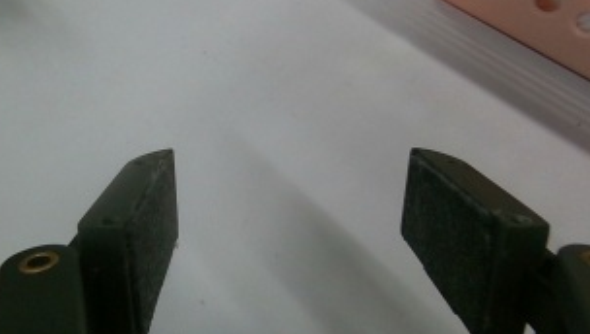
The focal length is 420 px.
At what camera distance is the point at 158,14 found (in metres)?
0.188

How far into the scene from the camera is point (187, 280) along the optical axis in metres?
0.134

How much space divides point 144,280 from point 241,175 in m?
0.083

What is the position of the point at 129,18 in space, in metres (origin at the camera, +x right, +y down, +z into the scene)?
(-0.077, -0.069, 0.187)

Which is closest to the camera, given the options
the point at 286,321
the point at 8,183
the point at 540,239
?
the point at 540,239

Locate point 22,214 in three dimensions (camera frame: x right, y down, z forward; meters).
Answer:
(-0.099, 0.017, 0.144)

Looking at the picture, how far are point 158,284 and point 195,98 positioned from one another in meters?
0.102

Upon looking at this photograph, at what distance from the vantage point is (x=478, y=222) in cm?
7.7

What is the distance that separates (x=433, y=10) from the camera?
0.187 m

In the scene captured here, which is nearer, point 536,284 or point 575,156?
point 536,284

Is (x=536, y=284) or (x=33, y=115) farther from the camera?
(x=33, y=115)

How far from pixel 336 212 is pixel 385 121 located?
0.136ft

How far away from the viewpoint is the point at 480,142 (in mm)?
157

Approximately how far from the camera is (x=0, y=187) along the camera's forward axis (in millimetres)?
149

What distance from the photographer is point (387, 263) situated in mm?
138

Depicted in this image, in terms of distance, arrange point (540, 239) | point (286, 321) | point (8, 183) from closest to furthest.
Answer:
point (540, 239) < point (286, 321) < point (8, 183)

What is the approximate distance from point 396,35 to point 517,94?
0.052 m

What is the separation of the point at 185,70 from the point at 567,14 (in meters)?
0.142

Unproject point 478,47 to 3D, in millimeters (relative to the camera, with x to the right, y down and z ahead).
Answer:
(74, -49, 177)

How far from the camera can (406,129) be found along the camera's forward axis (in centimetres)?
16.0

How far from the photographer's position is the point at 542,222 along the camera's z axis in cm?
7.3

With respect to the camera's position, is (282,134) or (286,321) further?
(282,134)

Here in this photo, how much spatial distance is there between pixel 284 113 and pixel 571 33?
0.348ft
